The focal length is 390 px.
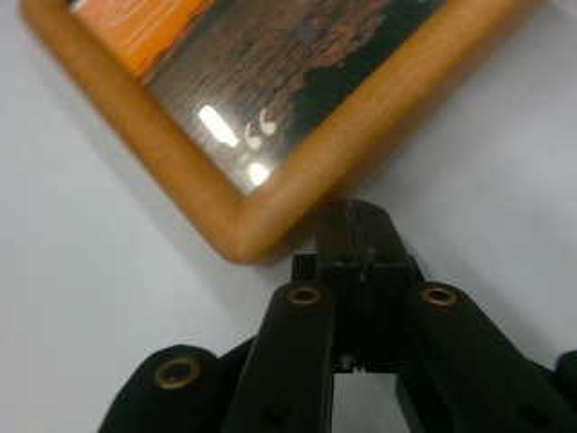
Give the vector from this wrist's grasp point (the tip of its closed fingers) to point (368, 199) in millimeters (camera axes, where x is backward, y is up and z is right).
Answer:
(-8, 12, 10)

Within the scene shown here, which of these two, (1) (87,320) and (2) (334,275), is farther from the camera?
(1) (87,320)

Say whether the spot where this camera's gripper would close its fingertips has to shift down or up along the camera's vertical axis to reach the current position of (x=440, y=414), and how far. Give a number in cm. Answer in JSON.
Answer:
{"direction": "down", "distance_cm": 2.5}

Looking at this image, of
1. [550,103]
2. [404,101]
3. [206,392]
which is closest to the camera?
[206,392]

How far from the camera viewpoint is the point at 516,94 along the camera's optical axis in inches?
5.07

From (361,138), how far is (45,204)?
99 millimetres

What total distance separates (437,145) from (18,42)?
0.157m

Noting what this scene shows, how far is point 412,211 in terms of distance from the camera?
11.6cm

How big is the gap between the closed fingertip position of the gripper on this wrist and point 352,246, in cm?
3.1

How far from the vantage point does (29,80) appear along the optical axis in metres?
0.144

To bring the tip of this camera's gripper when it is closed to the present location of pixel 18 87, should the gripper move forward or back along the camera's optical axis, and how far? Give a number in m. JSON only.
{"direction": "forward", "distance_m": 0.032}

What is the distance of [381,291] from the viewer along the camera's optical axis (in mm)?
75

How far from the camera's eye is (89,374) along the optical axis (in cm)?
10.7

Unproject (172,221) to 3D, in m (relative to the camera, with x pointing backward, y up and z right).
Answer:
(-0.121, -0.001, -0.035)

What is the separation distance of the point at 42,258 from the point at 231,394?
0.287ft

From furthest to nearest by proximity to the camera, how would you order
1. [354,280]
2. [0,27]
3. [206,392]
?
1. [0,27]
2. [354,280]
3. [206,392]

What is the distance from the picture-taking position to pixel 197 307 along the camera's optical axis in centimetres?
11.1

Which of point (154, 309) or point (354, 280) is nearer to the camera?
point (354, 280)

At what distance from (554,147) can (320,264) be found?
0.096 meters

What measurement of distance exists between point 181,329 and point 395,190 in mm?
74

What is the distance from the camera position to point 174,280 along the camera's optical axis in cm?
11.4

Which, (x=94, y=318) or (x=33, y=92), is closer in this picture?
(x=94, y=318)

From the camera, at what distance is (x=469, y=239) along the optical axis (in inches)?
4.42

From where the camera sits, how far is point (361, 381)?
96 millimetres

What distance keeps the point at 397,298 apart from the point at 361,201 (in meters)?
0.041

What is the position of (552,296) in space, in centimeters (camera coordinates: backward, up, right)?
(-10.5, -2.2, 7.4)

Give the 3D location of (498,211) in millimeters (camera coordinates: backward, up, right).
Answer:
(-114, 1, 63)
